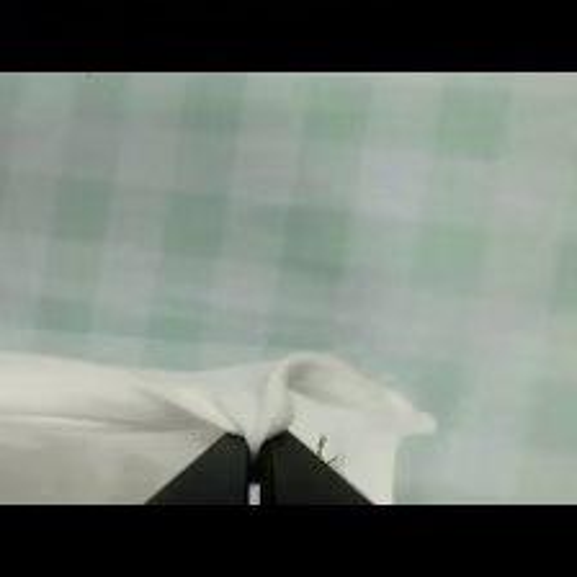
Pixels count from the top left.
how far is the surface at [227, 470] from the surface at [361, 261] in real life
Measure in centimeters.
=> 24.3cm
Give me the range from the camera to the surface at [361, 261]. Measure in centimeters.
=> 36.7cm
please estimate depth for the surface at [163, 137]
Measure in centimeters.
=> 39.3cm
